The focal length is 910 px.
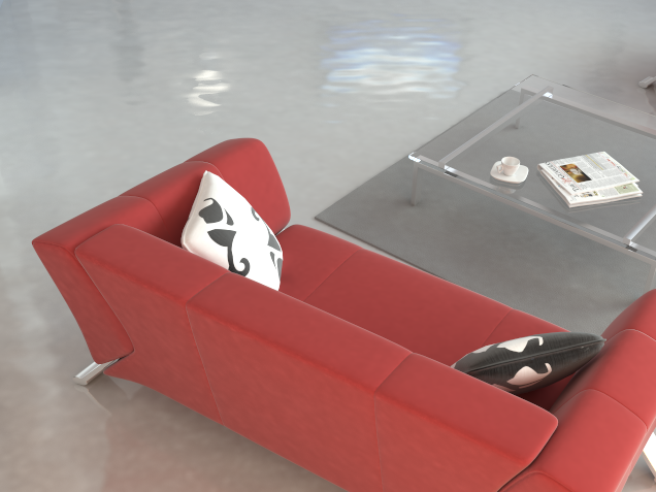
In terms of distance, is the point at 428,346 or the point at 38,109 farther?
the point at 38,109

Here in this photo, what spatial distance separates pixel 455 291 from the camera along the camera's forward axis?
10.0 ft

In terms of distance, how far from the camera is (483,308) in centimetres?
298

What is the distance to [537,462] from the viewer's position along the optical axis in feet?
6.65

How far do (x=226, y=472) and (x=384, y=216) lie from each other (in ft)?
5.19

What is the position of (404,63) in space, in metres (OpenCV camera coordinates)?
(0.46, -1.07, 5.45)

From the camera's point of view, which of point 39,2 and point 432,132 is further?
point 39,2

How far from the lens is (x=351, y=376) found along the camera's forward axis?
2228 millimetres

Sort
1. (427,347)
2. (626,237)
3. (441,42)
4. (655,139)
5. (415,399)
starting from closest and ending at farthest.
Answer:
(415,399)
(427,347)
(626,237)
(655,139)
(441,42)

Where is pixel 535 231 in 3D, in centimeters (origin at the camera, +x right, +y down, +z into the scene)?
(93, -6, 404)

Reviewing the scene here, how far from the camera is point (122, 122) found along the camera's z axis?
479cm

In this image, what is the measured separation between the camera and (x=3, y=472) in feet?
9.56

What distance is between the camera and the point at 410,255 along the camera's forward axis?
3879 millimetres

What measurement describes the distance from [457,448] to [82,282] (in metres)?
1.25

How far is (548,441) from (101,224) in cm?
146

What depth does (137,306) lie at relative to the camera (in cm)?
262

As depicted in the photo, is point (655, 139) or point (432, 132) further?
point (432, 132)

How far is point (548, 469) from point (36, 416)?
185 cm

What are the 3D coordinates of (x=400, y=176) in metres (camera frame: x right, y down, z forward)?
(0.35, -0.33, 4.38)

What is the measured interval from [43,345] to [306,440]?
1.30 metres

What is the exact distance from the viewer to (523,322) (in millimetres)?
2924

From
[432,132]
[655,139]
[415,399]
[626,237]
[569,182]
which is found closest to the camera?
[415,399]

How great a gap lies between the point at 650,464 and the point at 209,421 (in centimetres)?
146
